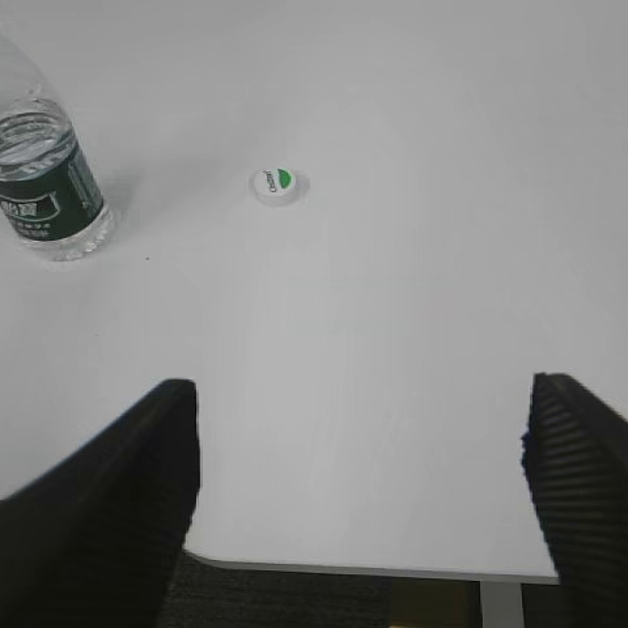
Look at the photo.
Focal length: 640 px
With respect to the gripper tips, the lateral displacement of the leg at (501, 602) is 8 centimetres to the right.
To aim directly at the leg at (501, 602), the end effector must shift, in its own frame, down.
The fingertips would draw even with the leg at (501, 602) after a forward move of 16 centimetres.
